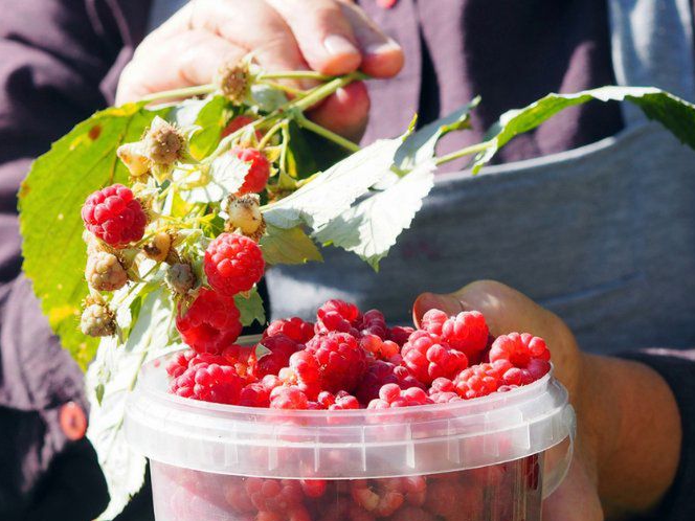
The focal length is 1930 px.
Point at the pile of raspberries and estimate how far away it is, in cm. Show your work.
Location: (350, 360)
Edge pixels: (172, 360), (550, 363)
Size in pixels = √((550 - 172)² + (363 - 360)²) = 378 px
Real size ≈ 11.6 cm
Depth = focal length × real size / size in pixels = 1930 × 11.6 / 378 = 59.2 cm
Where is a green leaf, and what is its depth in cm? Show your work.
Location: (63, 218)
Edge pixels: (61, 343), (95, 114)
Size in pixels = √((95 - 61)² + (343 - 114)²) = 232 px
Real size ≈ 8.4 cm
Depth = focal length × real size / size in pixels = 1930 × 8.4 / 232 = 69.9 cm
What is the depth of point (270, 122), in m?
0.69
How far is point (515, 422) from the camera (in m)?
0.58
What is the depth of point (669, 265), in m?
0.85
